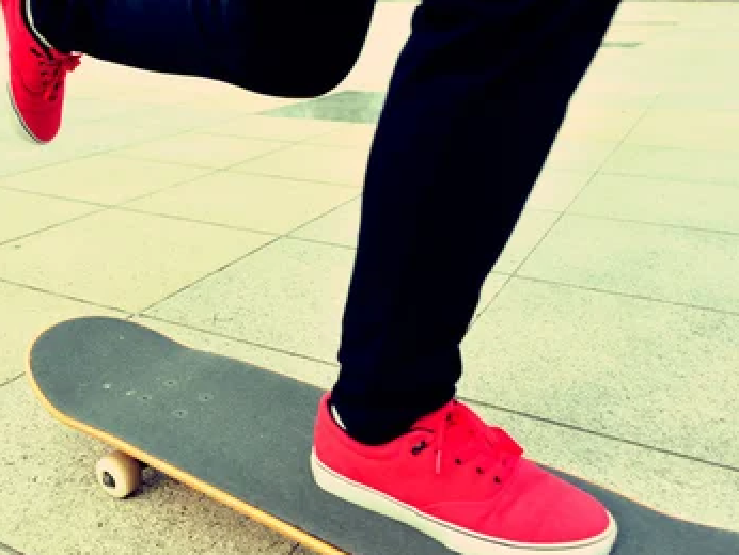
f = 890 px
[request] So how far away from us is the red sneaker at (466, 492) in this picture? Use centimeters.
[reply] 77.5 cm
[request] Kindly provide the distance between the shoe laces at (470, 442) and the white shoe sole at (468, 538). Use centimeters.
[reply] 8.3 cm
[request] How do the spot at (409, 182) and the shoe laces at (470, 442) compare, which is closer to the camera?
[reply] The spot at (409, 182)
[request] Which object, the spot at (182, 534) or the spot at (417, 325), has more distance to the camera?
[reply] The spot at (182, 534)
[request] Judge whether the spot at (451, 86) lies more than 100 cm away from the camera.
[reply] No
